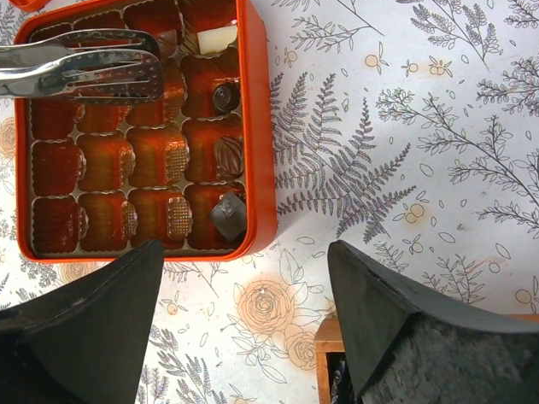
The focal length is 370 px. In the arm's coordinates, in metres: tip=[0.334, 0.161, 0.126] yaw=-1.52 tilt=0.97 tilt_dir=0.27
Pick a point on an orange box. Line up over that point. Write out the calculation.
Orange box: at (214, 14)
Spot straight below the gripper: (299, 238)
Offset right in the image ≈ -0.051 m
Offset up in the image ≈ 0.158 m
Image right, in the arm's axes = (cos(yaw), sin(yaw)) = (cos(-1.52), sin(-1.52)) = (0.051, -0.999)
Image up, in the arm's axes = (-sin(yaw), cos(yaw)) = (0.999, 0.051)
Move = offset right × image right + offset up × image up = -0.051 × (0.051, -0.999) + 0.158 × (0.999, 0.051) = (0.155, 0.059) m
Target = tip + move = (0.334, 0.161) + (0.155, 0.059) = (0.489, 0.220) m
Length of the move = √(0.155² + 0.059²) = 0.166 m
Lined up before the move (within 0.02 m)? 0.166 ≥ 0.02, so no
